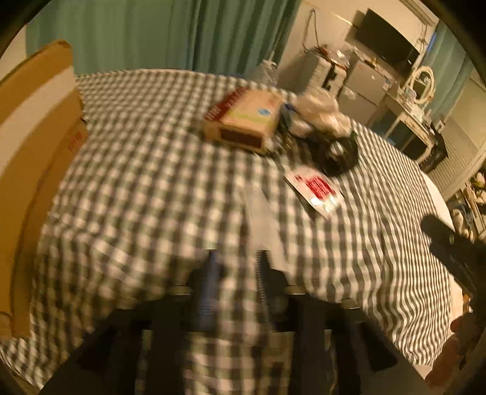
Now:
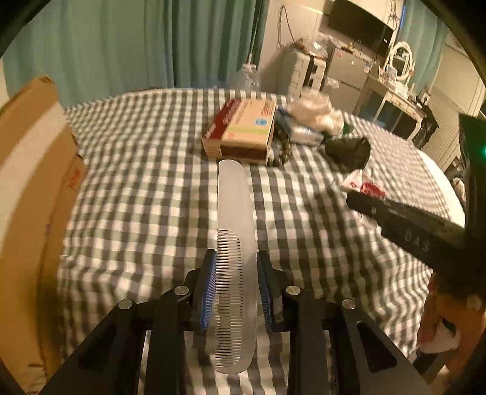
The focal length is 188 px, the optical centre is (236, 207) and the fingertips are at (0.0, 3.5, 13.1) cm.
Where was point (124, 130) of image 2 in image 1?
[131, 102]
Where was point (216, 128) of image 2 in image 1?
[220, 111]
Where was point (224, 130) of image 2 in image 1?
[225, 114]
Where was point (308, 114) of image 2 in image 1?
[312, 110]
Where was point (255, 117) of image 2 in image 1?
[259, 107]
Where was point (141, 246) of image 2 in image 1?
[126, 213]
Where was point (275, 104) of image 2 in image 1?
[283, 99]
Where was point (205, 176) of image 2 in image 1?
[199, 156]
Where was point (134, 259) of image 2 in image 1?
[116, 225]
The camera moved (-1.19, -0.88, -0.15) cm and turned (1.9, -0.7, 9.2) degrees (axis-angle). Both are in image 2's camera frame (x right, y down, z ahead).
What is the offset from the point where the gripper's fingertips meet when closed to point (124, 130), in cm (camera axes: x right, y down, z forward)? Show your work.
Same point in image 1: (131, 102)
Lens distortion: too large to triangulate
Depth by eye ~ 22.4 cm
Right of the camera ~ -16.5 cm
Down from the camera ~ -11.4 cm
From the fingertips = (right, down, depth) - fingertips = (-16.5, -11.4, 22.4) - (0.0, 3.5, 13.1) = (-16.5, -14.9, 9.3) cm
Between the fingers? no
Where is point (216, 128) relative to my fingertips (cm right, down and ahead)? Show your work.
Same point in image 1: (220, 111)
Lens distortion: too large to triangulate
Depth by eye ~ 19.8 cm
Right of the camera ~ -2.2 cm
Down from the camera ~ -9.0 cm
From the fingertips = (right, down, depth) - fingertips = (-2.2, -9.0, 19.8) - (0.0, 3.5, 13.1) = (-2.2, -12.5, 6.7) cm
Between the fingers? no
